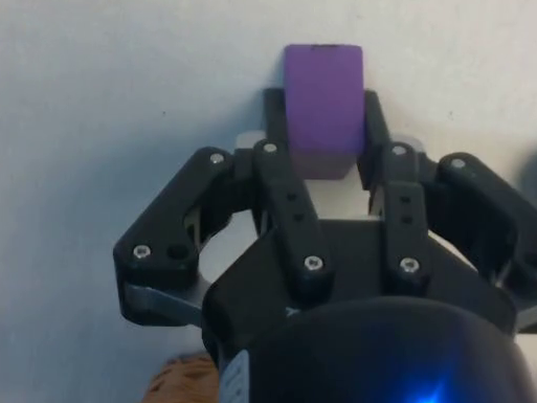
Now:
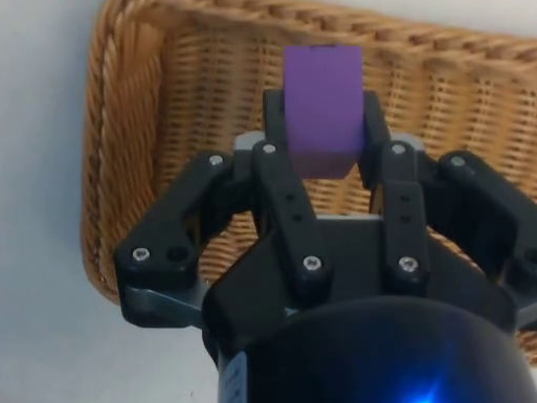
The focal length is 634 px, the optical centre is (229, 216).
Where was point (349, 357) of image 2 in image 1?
on the gripper
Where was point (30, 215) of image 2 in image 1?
out of view
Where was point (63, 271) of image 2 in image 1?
out of view
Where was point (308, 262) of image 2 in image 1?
moved
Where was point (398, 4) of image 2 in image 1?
hidden
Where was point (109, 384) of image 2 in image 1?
out of view
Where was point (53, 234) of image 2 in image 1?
out of view
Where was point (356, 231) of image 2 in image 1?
on the gripper
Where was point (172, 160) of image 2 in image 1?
out of view
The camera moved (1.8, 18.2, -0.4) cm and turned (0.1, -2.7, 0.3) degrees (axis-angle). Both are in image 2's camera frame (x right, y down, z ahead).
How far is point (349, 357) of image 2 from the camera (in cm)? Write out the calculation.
In image 1: it moves with the camera, so can't triangulate
Estimated depth ≈ 10.9 cm
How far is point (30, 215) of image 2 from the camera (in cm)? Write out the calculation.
In image 1: out of view, so can't triangulate
Estimated depth ≈ 41.8 cm
